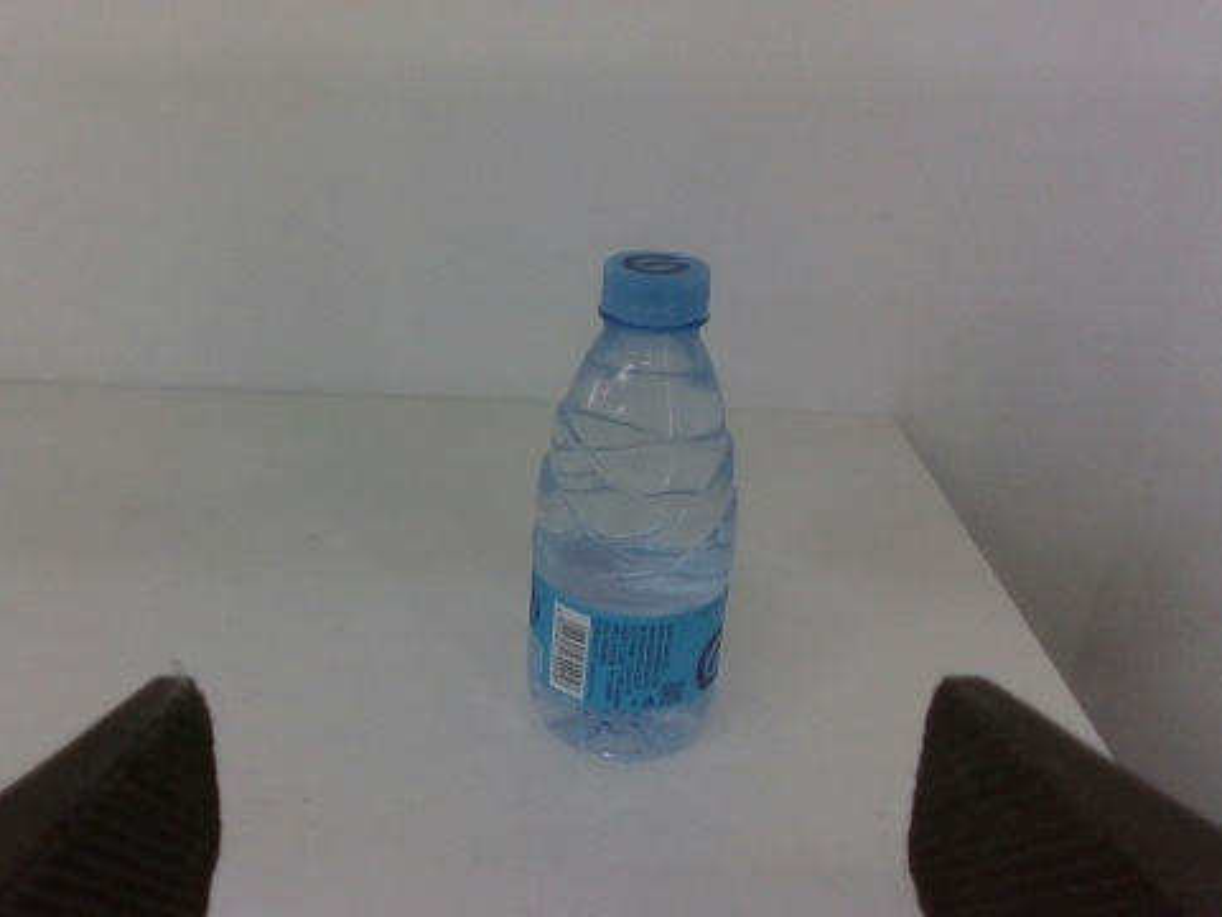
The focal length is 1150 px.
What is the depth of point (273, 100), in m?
0.57
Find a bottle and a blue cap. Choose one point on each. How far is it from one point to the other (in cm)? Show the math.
Bottle: at (640, 500), depth ≈ 34.8 cm
Blue cap: at (655, 281), depth ≈ 32.6 cm
Difference across the image ≈ 6.3 cm
Depth difference = 34.8 − 32.6 = 2.2 cm
Total distance = √(difference across the image² + depth difference²) = √(6.3² + 2.2²) = 6.7 cm
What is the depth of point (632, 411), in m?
0.34
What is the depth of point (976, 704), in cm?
10.8
